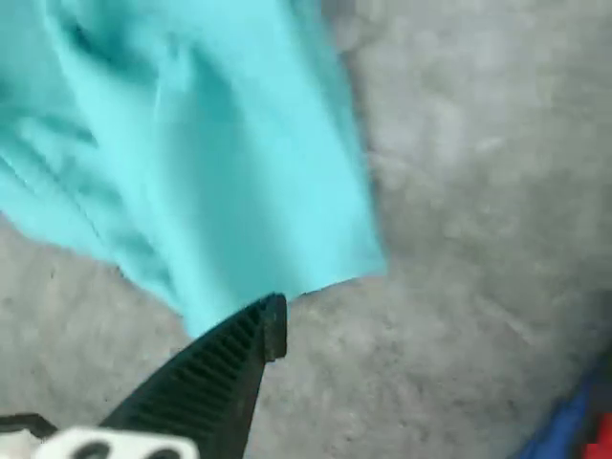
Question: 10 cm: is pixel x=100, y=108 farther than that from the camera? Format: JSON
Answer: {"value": true}

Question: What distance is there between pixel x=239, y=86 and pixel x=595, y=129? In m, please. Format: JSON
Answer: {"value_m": 0.126}

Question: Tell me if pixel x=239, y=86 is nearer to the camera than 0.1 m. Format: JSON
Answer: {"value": false}

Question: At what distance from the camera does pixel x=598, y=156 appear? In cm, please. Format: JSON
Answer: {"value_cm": 15.7}

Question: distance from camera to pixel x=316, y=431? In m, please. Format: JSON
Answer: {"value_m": 0.215}

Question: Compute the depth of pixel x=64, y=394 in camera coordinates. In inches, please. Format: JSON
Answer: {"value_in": 8.0}

